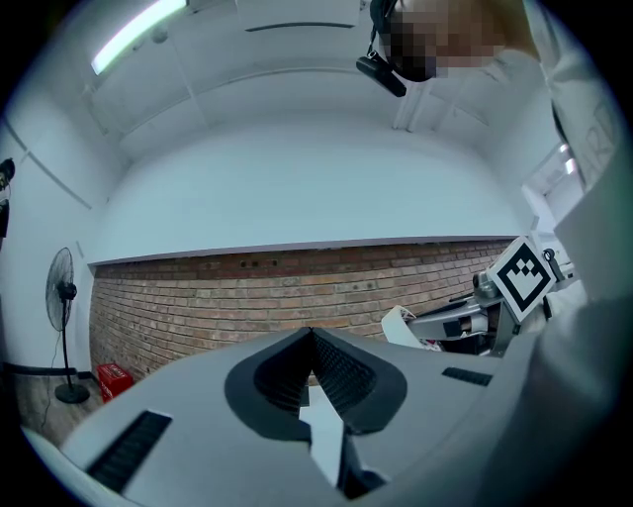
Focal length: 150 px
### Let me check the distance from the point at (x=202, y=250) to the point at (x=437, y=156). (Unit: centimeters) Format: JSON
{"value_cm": 236.6}

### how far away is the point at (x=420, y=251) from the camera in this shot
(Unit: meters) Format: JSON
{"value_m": 0.951}

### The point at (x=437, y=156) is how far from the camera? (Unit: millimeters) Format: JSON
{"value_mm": 1234}

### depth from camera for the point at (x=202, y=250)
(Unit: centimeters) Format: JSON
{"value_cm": 76.5}

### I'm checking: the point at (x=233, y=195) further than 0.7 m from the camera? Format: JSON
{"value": true}

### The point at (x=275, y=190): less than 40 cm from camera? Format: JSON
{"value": false}

